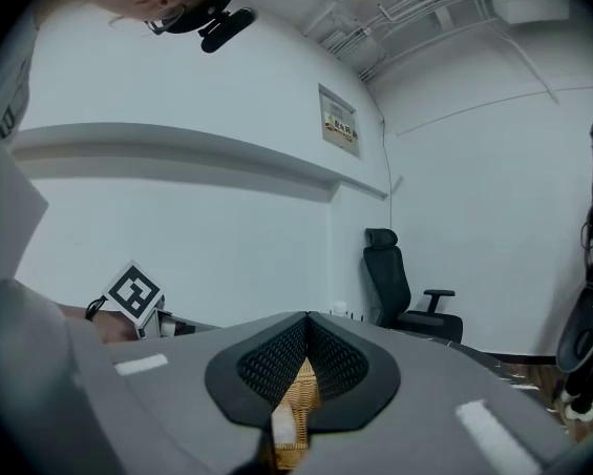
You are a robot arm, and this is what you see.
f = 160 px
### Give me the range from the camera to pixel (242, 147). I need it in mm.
623

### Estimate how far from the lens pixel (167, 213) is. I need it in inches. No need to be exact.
21

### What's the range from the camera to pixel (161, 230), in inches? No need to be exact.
21

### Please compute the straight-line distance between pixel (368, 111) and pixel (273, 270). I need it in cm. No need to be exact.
168

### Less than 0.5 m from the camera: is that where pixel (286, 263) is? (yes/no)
no

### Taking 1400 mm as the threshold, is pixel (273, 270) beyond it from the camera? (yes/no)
no

